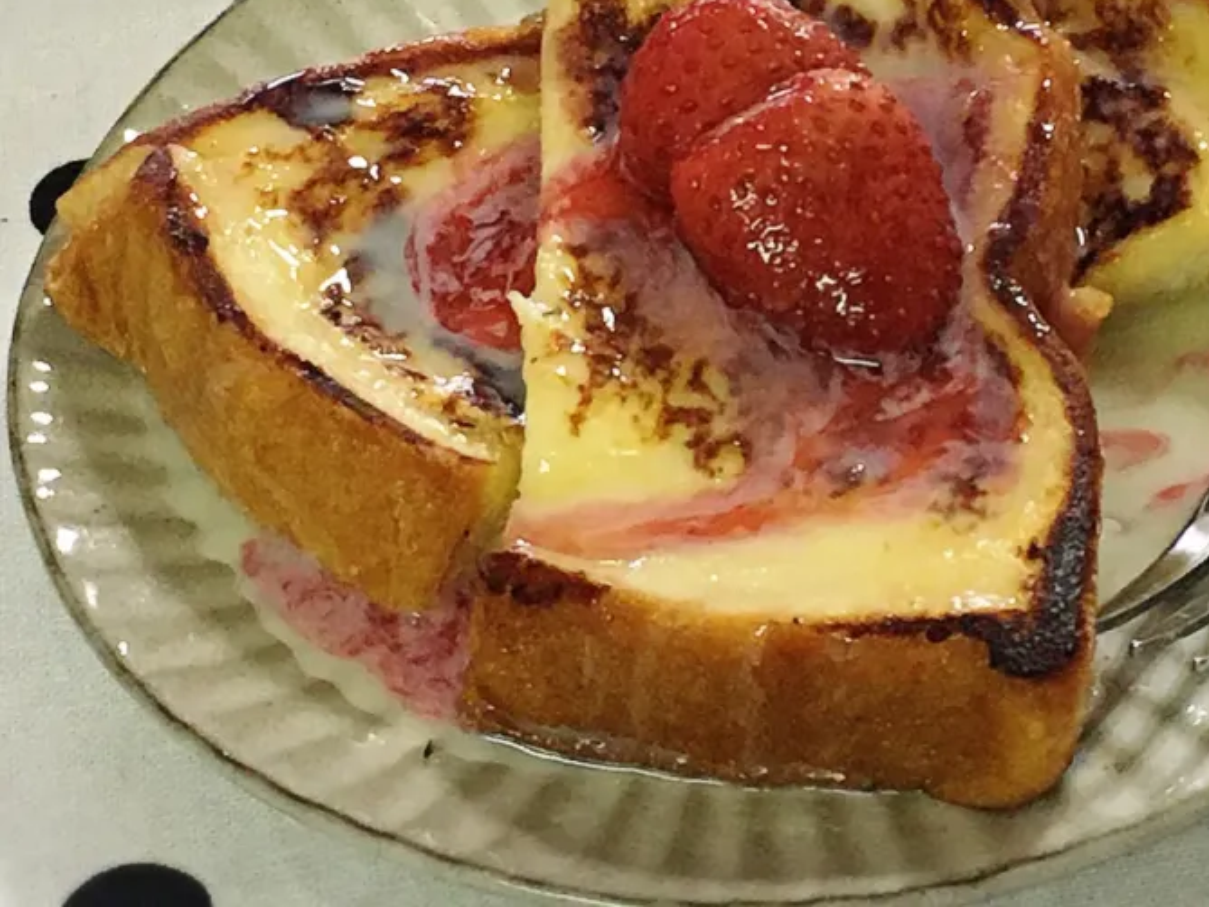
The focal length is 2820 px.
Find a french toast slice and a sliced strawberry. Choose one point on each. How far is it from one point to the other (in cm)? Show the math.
French toast slice: at (763, 450), depth ≈ 34.6 cm
Sliced strawberry: at (826, 214), depth ≈ 34.7 cm
Gap across the image ≈ 3.0 cm
Depth gap = 34.7 − 34.6 = 0.1 cm
Straight-line distance = √(gap across the image² + depth gap²) = √(3.0² + 0.1²) = 3.0 cm
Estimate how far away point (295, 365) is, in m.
0.35
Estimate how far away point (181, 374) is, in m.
0.36
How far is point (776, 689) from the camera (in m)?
0.33
